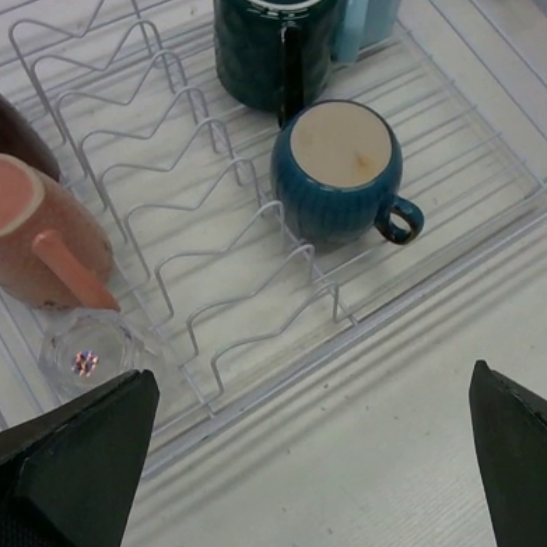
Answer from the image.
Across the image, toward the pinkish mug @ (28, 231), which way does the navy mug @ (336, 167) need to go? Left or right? Left
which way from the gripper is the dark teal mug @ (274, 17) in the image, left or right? Left
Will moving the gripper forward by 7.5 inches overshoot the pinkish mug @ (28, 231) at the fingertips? Yes
